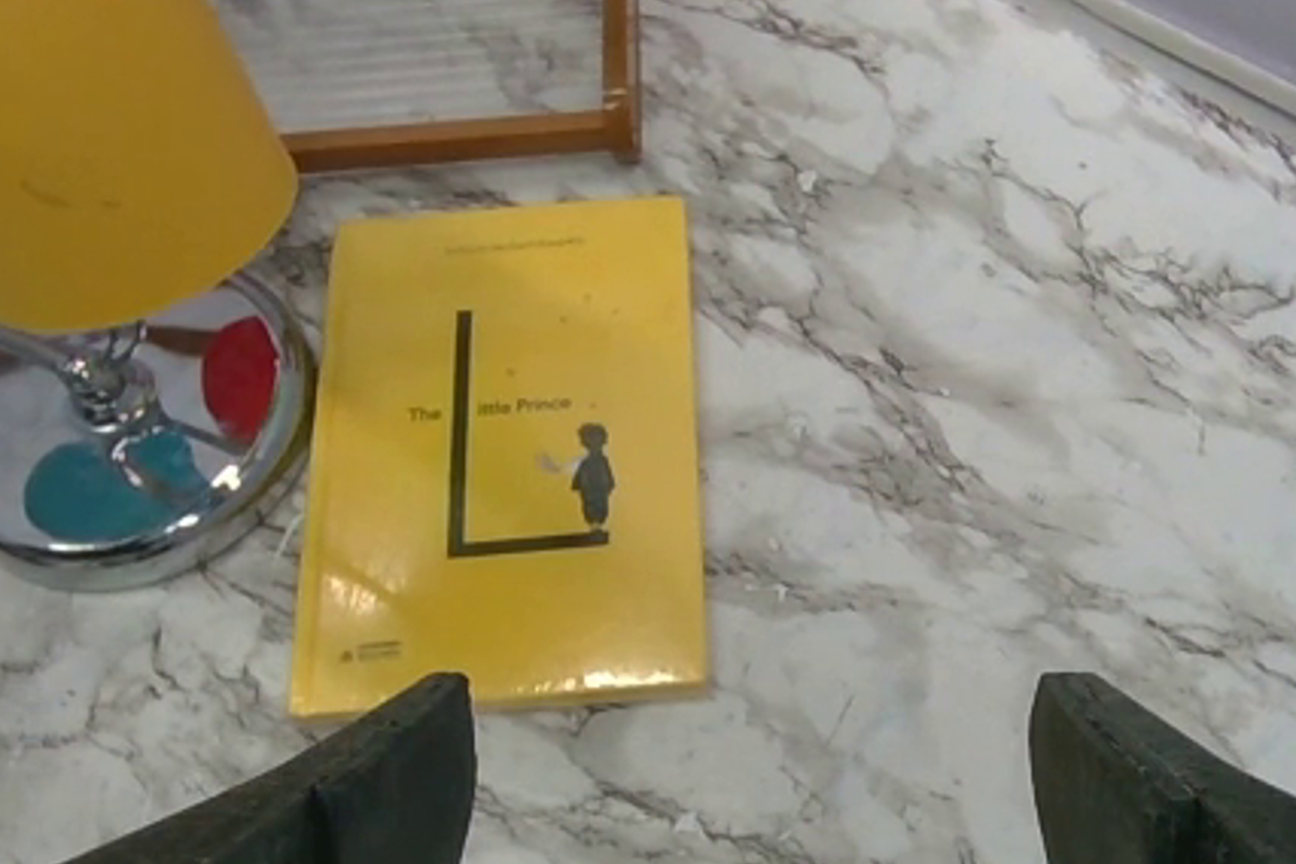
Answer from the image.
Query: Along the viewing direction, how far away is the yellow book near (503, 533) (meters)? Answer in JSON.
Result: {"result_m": 0.443}
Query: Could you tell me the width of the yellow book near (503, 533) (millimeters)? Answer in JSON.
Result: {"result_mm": 147}
